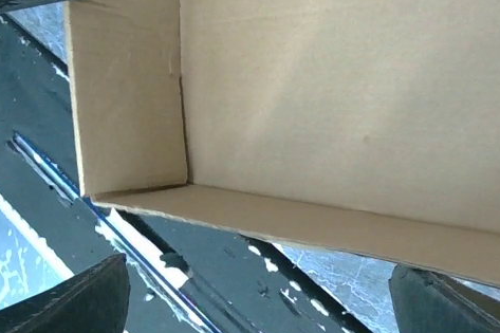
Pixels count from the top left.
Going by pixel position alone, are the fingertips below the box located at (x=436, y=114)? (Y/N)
Y
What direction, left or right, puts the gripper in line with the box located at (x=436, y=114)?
right
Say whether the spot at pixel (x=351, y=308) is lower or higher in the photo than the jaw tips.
lower
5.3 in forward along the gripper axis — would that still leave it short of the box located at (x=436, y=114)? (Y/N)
N
